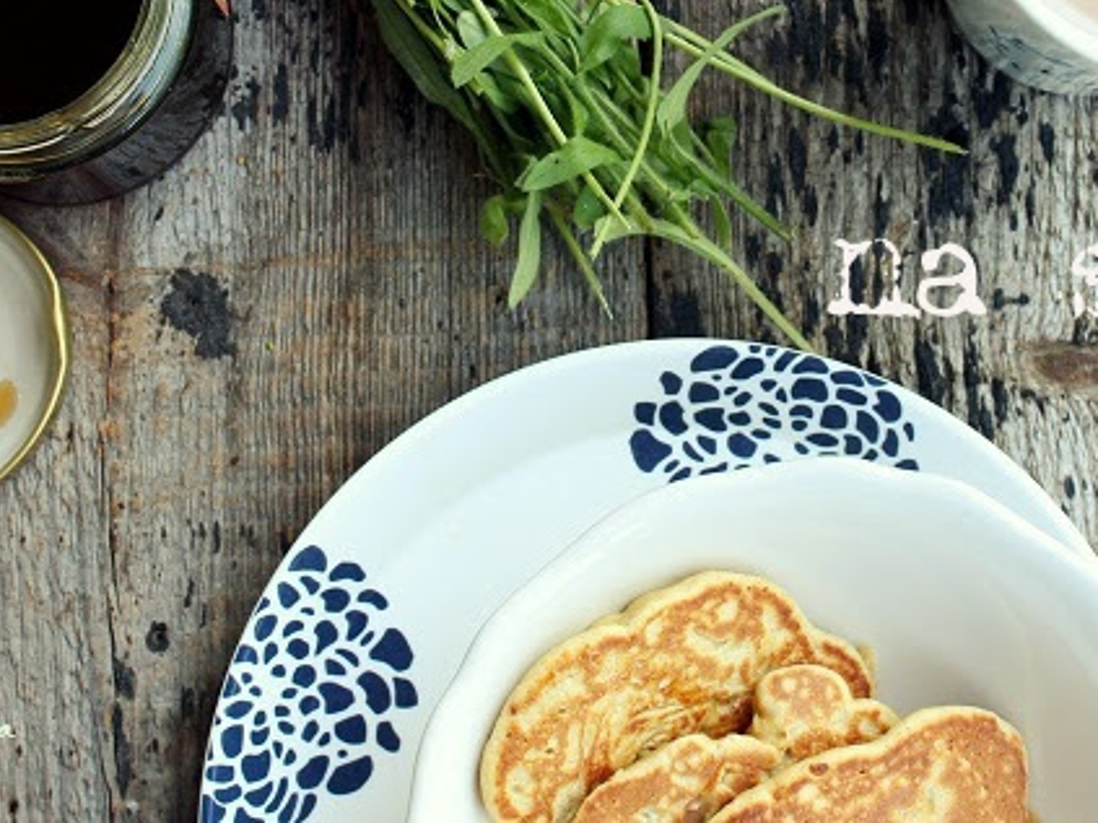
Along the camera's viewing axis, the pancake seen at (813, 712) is 58.8 cm out.
